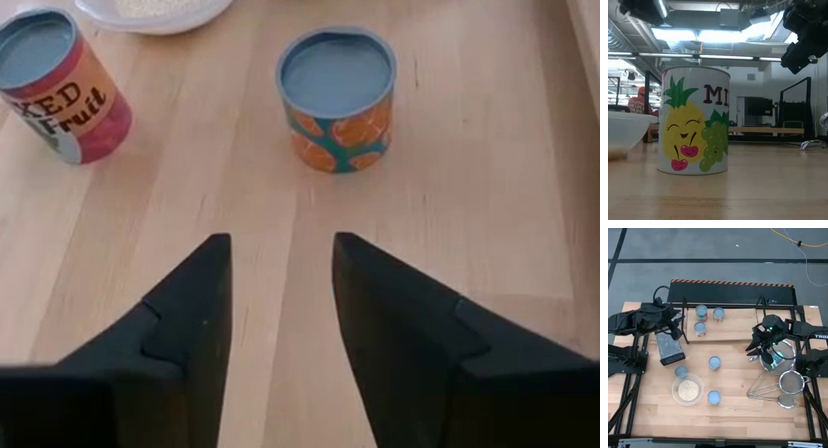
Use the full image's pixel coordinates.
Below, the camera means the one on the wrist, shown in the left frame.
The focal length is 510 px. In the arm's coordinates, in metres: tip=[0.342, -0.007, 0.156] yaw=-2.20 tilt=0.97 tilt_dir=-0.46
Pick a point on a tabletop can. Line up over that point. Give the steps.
Tabletop can: pixel (336, 96)
Spot straight below the gripper: (340, 398)
Gap right in the picture ≈ 0.016 m
Gap up in the picture ≈ 0.140 m
Picture right, in the arm's axes = (cos(yaw), sin(yaw)) = (cos(-2.20), sin(-2.20)) = (-0.589, -0.808)
Picture up, in the arm's axes = (-sin(yaw), cos(yaw)) = (0.808, -0.589)
Move = gap right × picture right + gap up × picture up = 0.016 × (-0.589, -0.808) + 0.140 × (0.808, -0.589) = (0.104, -0.095) m
Target = tip + move = (0.342, -0.007) + (0.104, -0.095) = (0.446, -0.102) m
Length of the move = √(0.104² + (-0.095)²) = 0.141 m
Lined up before the move (within 0.02 m)? 0.141 ≥ 0.02, so no
